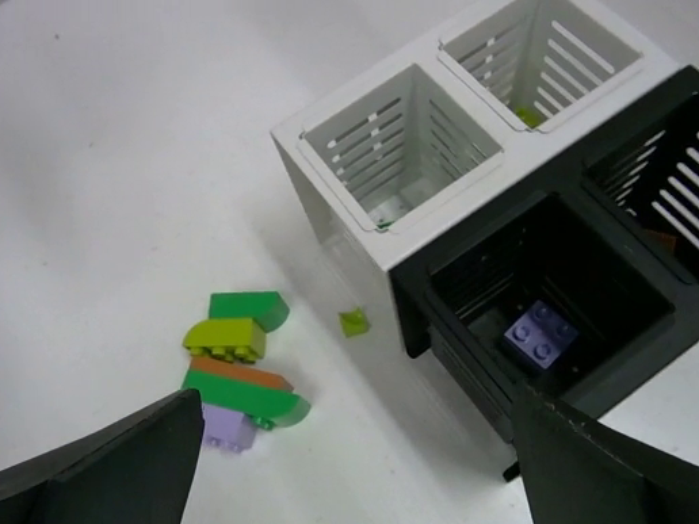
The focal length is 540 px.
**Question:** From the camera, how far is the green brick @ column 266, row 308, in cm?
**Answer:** 35.9

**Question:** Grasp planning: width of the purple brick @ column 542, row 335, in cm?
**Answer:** 3.1

